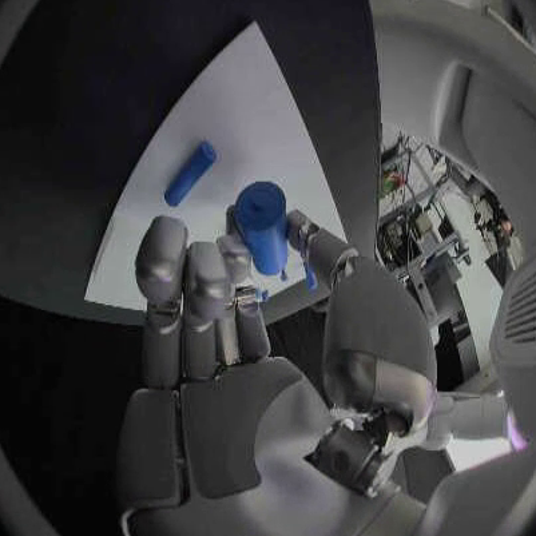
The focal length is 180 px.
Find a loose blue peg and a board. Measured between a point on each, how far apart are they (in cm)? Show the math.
Loose blue peg: pixel (190, 174), depth ≈ 11.7 cm
Board: pixel (243, 110), depth ≈ 10.6 cm
Difference across the image ≈ 5.2 cm
Depth difference = 11.7 - 10.6 = 1.1 cm
Straight-line distance = √(difference across the image² + depth difference²) = √(5.2² + 1.1²) = 5.3 cm
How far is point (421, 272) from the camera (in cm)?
102.9
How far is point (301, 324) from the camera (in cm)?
192.5
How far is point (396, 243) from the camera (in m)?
1.155
